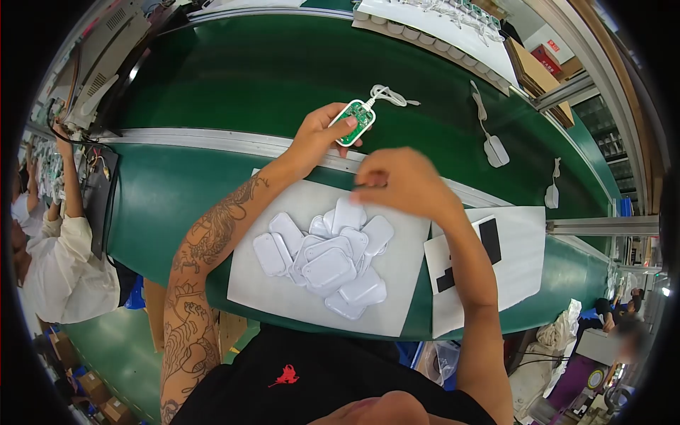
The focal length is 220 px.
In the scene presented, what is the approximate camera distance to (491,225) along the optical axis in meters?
0.402

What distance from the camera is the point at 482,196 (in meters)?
0.411

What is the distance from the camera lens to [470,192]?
0.407m

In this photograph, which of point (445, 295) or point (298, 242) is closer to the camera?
point (298, 242)

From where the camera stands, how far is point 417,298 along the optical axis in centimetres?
38.3

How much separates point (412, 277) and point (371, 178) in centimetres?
19.8

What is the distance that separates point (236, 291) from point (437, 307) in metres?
0.390

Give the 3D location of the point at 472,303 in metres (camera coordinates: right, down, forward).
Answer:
(0.228, 0.144, 0.319)

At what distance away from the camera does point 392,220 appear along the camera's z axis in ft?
1.227

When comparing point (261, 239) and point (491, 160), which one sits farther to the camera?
point (491, 160)

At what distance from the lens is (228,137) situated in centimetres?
35.2

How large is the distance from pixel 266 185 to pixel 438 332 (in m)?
0.434

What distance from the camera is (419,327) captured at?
38.6cm

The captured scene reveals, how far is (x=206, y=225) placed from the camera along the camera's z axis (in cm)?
28.0

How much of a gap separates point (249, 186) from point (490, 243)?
19.08 inches

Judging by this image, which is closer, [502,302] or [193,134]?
[193,134]

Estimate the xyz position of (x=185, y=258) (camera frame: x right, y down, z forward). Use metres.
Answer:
(-0.245, 0.056, 0.267)

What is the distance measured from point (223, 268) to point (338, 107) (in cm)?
33.9

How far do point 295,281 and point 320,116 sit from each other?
10.31 inches

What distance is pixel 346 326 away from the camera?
1.210 feet

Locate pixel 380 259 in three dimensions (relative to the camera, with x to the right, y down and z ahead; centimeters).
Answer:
(6.3, 6.5, 37.4)
